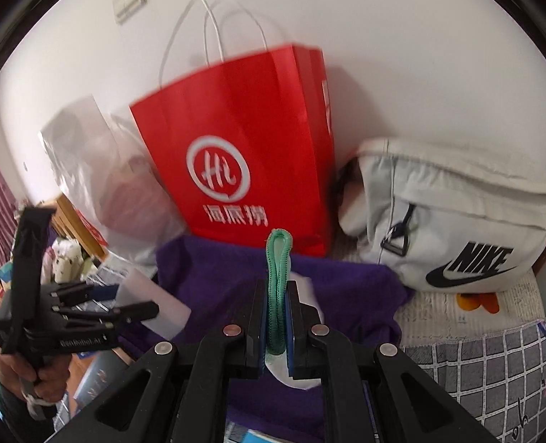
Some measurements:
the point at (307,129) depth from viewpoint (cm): 18.6
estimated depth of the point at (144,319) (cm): 16.7
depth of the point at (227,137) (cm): 21.2
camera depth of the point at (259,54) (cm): 15.1
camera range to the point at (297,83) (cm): 16.0
